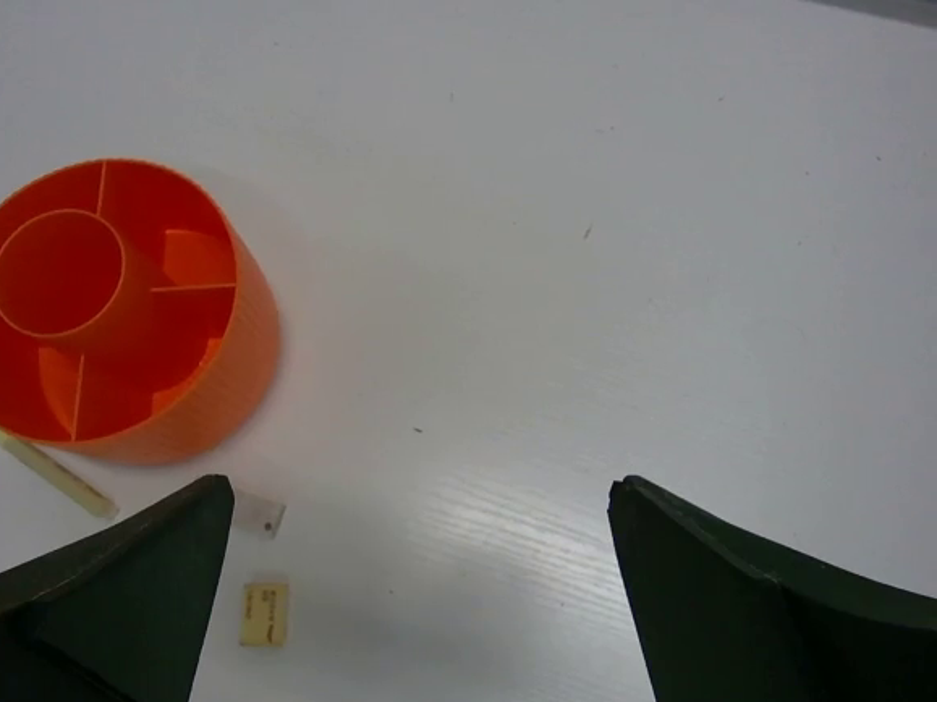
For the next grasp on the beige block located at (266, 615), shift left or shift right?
left
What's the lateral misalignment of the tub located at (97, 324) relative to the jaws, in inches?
6 inches left
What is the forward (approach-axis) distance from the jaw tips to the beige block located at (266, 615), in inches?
about 2 inches
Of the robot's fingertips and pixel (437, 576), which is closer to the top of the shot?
the robot's fingertips
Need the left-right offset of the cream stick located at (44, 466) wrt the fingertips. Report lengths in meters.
0.23 meters left
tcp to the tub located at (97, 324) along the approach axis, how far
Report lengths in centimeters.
about 12 centimeters
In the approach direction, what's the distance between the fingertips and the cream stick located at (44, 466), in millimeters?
about 136 millimeters
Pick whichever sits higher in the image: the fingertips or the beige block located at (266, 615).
the fingertips
